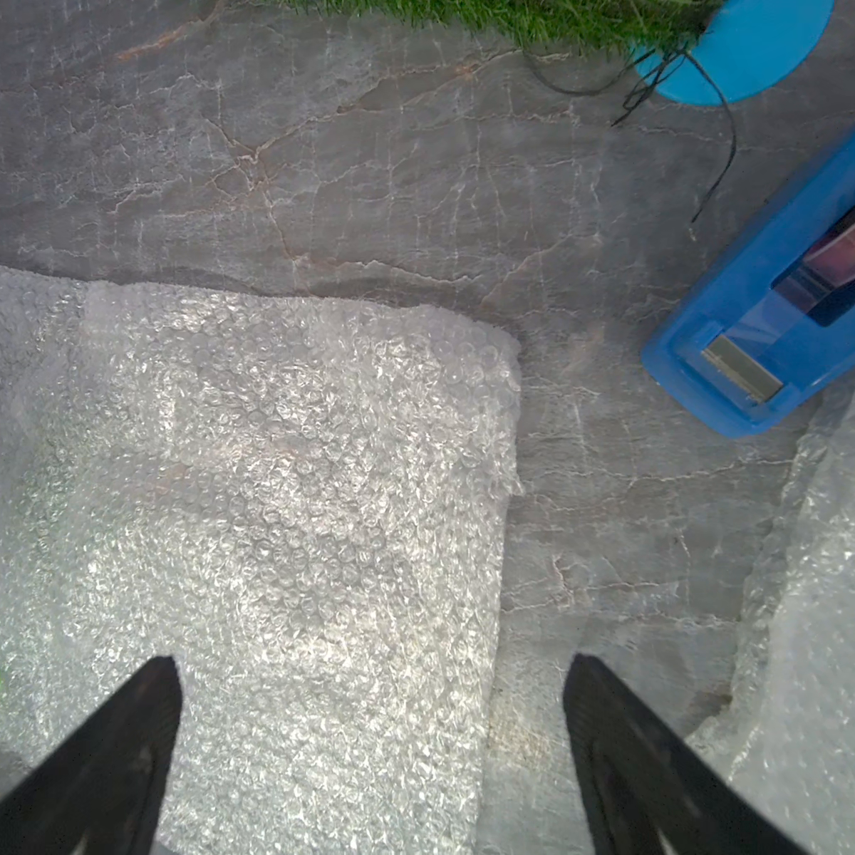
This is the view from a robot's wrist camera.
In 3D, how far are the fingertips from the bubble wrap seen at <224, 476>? roughly 0.204 metres
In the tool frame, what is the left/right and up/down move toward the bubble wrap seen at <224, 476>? 0.086 metres to the left / 0.066 metres down
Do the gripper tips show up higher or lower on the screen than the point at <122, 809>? higher
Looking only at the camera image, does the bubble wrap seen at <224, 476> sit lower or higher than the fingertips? higher
